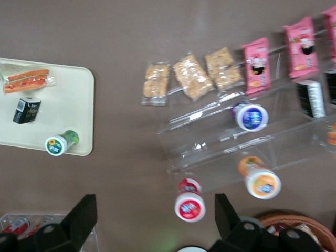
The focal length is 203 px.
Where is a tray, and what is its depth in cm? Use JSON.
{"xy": [69, 94], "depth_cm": 59.2}
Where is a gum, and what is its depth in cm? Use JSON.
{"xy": [61, 143], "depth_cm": 53.6}
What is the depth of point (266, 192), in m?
0.368
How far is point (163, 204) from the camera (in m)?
0.651
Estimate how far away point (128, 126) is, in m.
0.601
